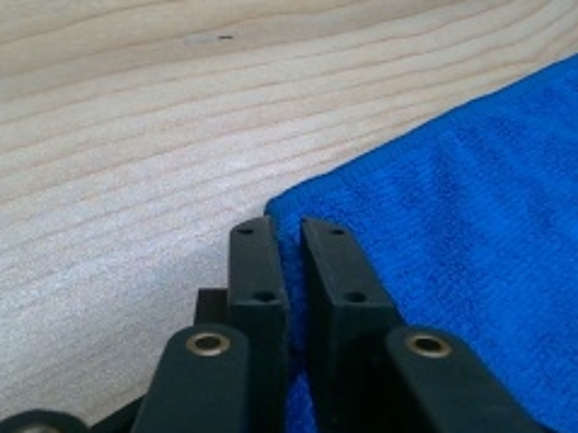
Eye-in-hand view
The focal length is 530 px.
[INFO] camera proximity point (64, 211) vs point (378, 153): Point (64, 211).
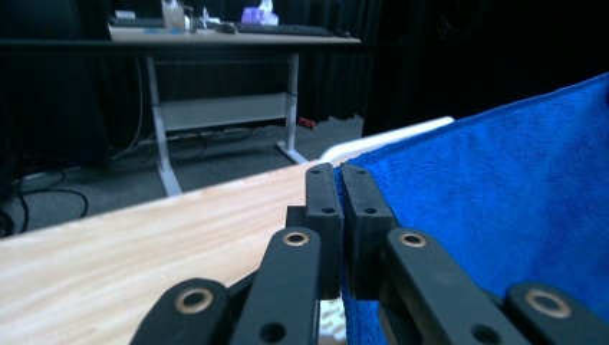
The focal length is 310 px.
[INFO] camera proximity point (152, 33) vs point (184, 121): Point (152, 33).
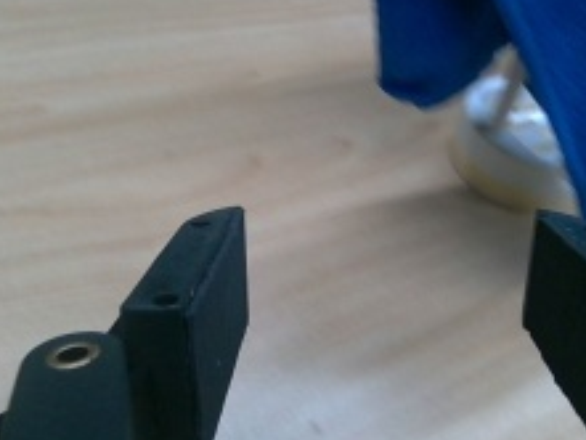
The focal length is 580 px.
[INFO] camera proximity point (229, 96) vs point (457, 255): Point (457, 255).
